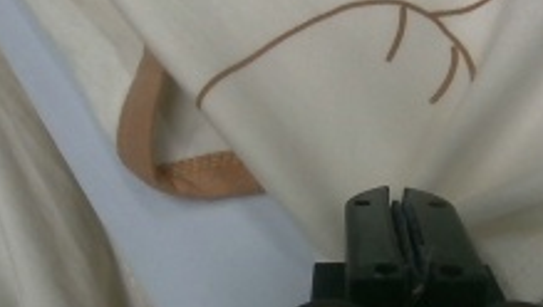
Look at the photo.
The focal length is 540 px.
> How far back from the lens is the spot at pixel (x=410, y=162)?
about 3.8 in
> How far back from the lens is the spot at pixel (x=251, y=68)?
about 4.8 in
> Would the spot at pixel (x=504, y=271) be farther from the viewpoint than the spot at pixel (x=487, y=55)? Answer yes or no.
no
> What's the spatial distance between the spot at pixel (x=234, y=45) and the spot at pixel (x=95, y=30)?
about 1.6 in
> From this vantage point, how far off is the spot at pixel (x=234, y=45)?
about 4.9 in
> How far is the spot at pixel (x=95, y=30) from where the picture was taken?
about 5.7 in
> So how far away from us is the spot at pixel (x=194, y=82) in this picture?
about 4.8 in
